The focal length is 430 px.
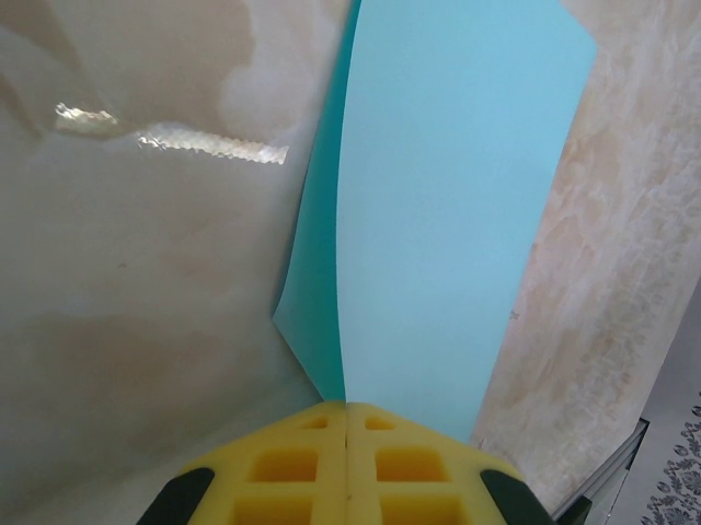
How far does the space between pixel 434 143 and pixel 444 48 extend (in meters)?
0.023

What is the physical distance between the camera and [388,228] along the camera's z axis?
0.372 ft

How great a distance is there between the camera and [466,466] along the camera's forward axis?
0.209 feet

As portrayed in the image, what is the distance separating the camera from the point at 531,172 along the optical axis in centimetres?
15.2

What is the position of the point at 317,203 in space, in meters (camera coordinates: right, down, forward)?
(-0.006, -0.014, 0.094)

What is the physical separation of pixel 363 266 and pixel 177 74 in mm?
62

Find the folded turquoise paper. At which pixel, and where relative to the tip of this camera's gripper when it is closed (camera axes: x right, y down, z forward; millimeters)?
(439, 197), offset (27, -54, 29)

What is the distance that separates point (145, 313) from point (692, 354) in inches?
27.09

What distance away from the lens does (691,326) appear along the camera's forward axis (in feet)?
1.799

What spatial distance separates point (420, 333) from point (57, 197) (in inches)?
4.19

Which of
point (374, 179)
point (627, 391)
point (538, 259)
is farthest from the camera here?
point (627, 391)

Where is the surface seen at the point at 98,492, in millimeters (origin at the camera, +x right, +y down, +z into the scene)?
(-49, 45, 85)

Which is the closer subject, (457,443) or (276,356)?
(457,443)

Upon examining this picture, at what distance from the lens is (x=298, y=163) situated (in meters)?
0.089

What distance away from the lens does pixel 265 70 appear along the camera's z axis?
78mm

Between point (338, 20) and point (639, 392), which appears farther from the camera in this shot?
point (639, 392)

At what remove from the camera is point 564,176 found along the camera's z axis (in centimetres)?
17.2

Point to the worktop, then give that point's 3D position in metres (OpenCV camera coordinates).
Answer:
(130, 328), at (-0.039, 0.011, 0.078)

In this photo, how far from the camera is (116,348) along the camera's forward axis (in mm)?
78
